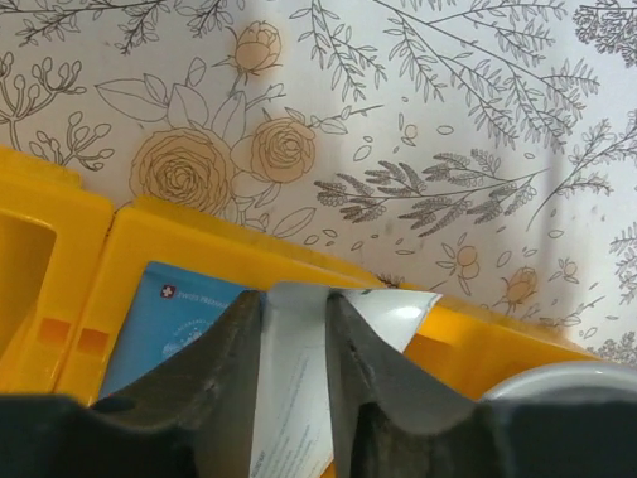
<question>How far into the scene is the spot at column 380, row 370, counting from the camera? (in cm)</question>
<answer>around 9.1 centimetres</answer>
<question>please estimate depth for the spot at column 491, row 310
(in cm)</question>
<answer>around 27.3 centimetres</answer>
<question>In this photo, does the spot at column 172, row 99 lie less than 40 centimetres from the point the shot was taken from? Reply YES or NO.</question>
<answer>YES</answer>
